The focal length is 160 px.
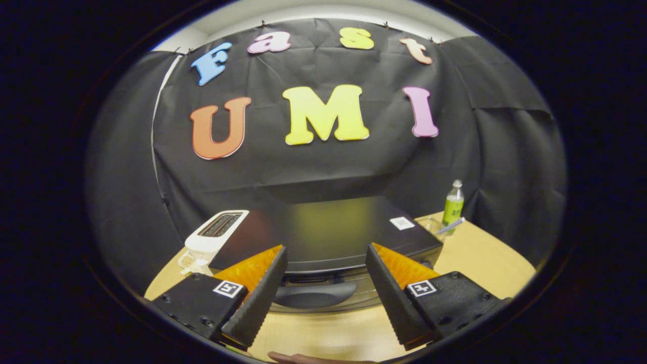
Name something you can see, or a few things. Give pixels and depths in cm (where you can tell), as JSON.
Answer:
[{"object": "dark curved handle", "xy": [313, 294], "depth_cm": 12.7}, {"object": "green label", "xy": [453, 205], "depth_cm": 39.1}, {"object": "pale wooden table", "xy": [475, 258]}]

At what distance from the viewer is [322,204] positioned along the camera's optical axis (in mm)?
385

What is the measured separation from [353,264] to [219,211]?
2.235 ft

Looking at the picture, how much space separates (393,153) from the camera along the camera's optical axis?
65.3cm

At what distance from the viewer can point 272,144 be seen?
2.032 feet

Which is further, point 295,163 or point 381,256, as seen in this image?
point 295,163

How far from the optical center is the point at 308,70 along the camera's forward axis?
575mm

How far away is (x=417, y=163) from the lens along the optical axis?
674mm

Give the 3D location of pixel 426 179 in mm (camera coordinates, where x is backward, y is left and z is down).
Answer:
(-689, -477, -28)

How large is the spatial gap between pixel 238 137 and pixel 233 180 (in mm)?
211

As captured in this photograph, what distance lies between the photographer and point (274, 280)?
9.8cm

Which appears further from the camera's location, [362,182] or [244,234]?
[362,182]

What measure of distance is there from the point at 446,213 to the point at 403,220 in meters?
0.303

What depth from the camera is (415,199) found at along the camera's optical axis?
711mm

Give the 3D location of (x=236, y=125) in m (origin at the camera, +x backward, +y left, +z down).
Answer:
(-0.577, 0.395, -0.295)

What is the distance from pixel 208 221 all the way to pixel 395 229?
1.469 feet

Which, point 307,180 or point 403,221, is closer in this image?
point 403,221

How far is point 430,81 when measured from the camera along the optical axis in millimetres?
558
